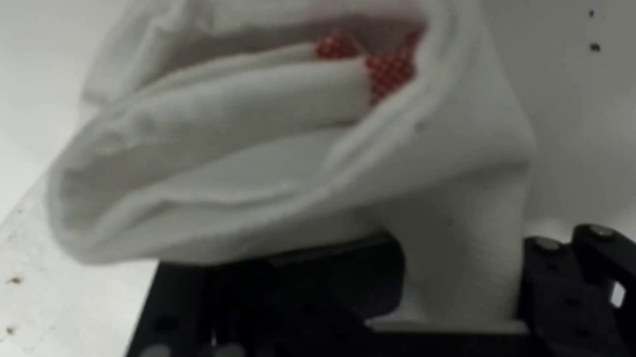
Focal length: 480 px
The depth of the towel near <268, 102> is 12.8 cm.
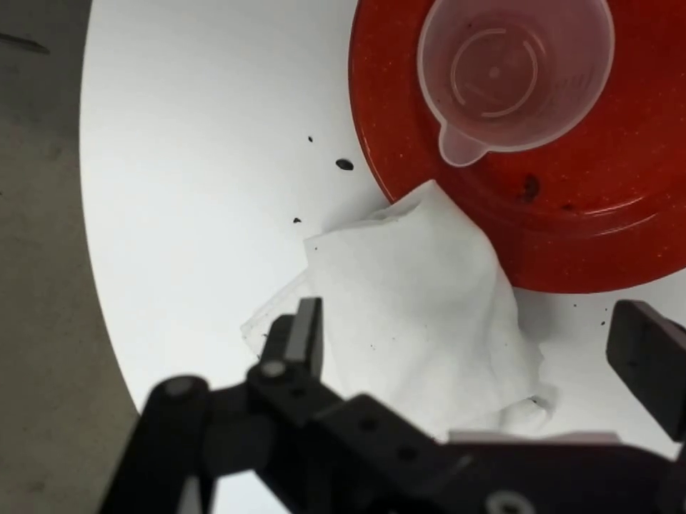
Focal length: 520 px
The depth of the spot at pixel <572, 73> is 26.6 cm.
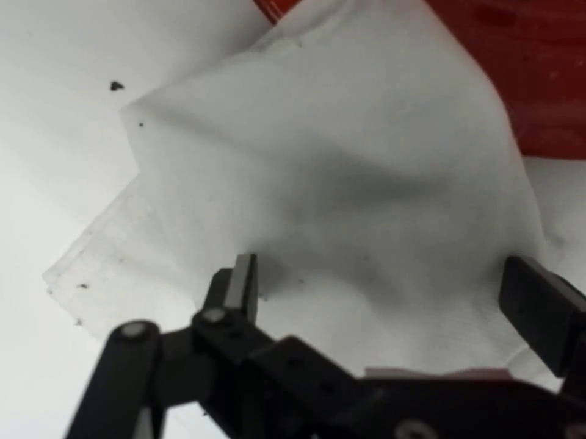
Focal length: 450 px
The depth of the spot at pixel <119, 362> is 9.6 cm.
